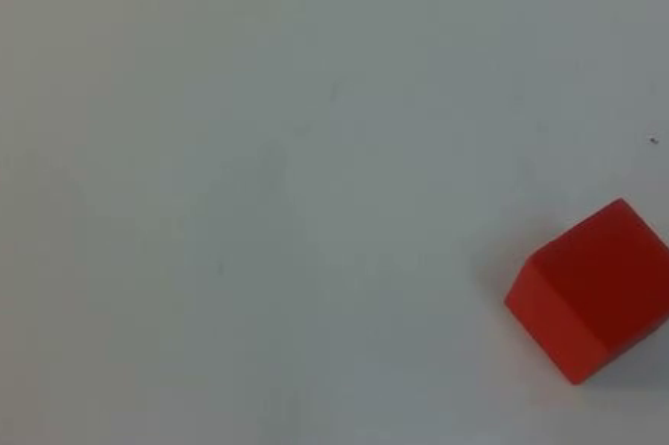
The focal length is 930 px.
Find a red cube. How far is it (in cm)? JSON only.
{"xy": [605, 283], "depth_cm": 36.2}
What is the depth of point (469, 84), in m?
0.463
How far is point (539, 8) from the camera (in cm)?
48.5
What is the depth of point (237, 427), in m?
0.383
